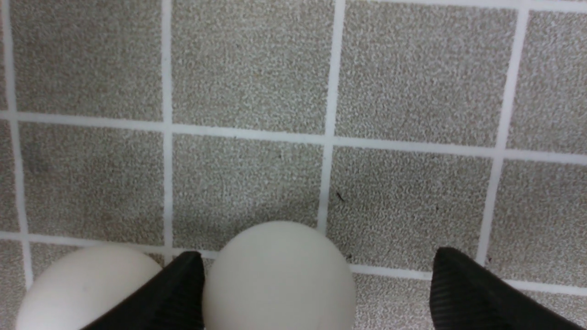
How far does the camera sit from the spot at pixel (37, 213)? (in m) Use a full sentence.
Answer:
From where the picture was taken, the spot at pixel (37, 213) is about 0.133m away.
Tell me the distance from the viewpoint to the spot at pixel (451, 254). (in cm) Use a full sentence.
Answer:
The spot at pixel (451, 254) lies at roughly 10.7cm from the camera.
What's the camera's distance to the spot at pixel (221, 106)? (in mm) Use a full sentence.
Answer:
The spot at pixel (221, 106) appears at a camera distance of 121mm.
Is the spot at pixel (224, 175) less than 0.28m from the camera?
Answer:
yes
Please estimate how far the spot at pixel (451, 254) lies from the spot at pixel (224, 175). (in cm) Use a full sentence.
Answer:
The straight-line distance between the spot at pixel (451, 254) and the spot at pixel (224, 175) is 6.8cm.
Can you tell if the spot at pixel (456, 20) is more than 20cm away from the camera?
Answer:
no
